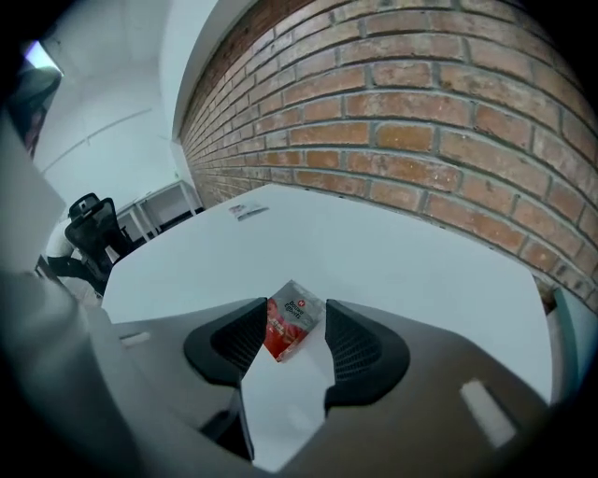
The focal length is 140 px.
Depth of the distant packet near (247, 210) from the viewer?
The distance between the lens and the distant packet near (247, 210) is 31.8 cm.
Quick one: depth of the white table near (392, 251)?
From the look of it, the white table near (392, 251) is 18.4 cm from the camera.
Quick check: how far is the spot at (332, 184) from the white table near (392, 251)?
The spot at (332, 184) and the white table near (392, 251) are 22.8 cm apart.
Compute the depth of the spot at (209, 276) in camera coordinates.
The spot at (209, 276) has a depth from the camera of 18.4 cm.
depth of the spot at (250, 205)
From the look of it, the spot at (250, 205) is 34.3 cm from the camera.
